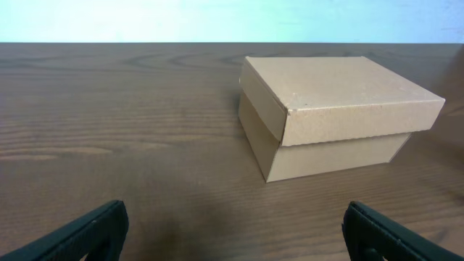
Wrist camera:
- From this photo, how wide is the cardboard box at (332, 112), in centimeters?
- 15.7 cm
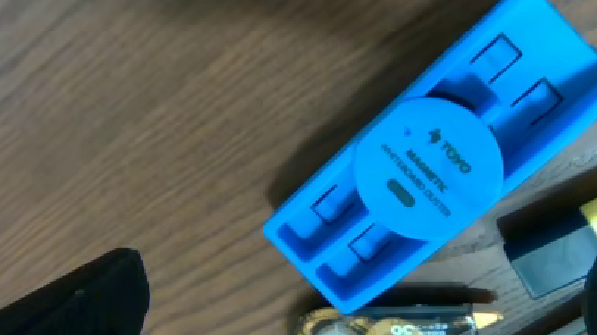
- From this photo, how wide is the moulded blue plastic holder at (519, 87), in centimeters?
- 5.2 cm
